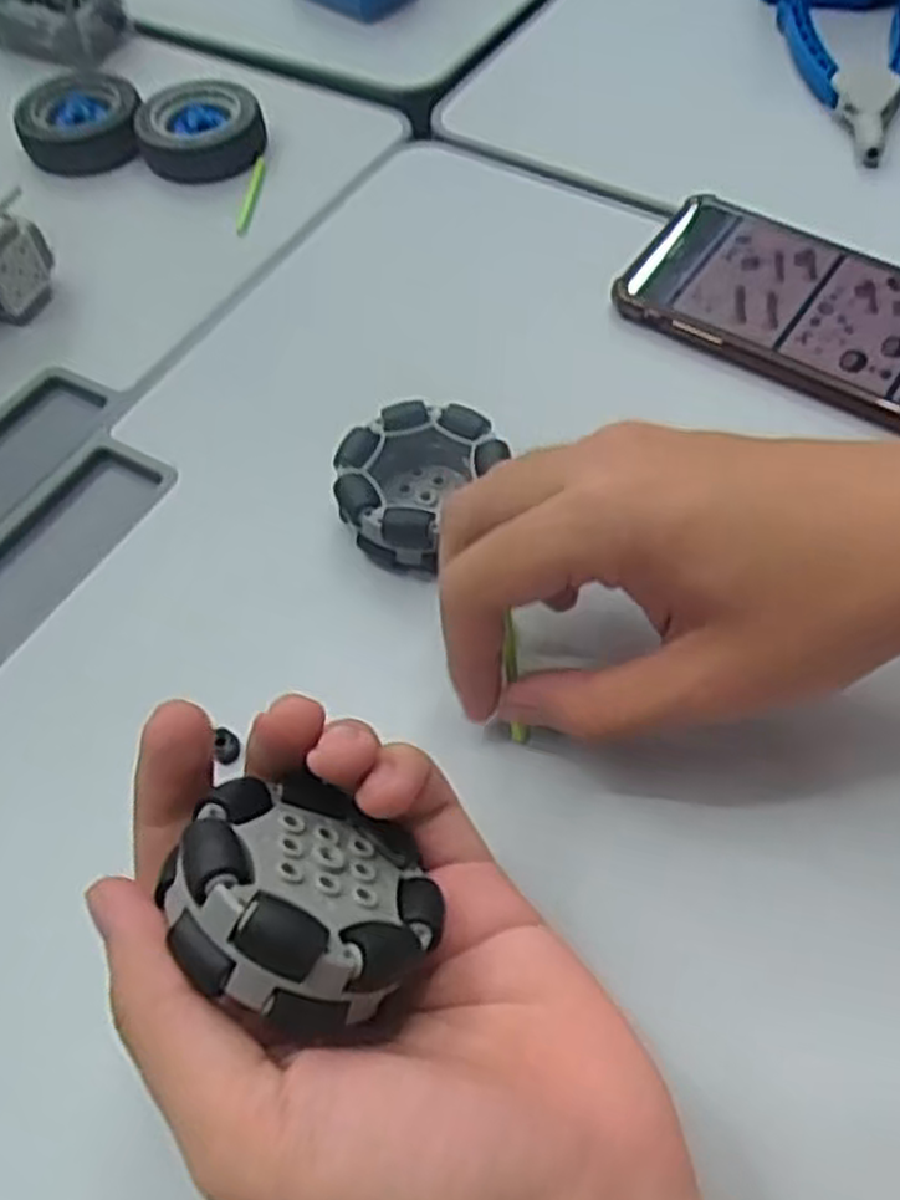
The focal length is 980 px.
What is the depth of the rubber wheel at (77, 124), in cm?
48.7
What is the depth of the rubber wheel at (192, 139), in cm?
48.0
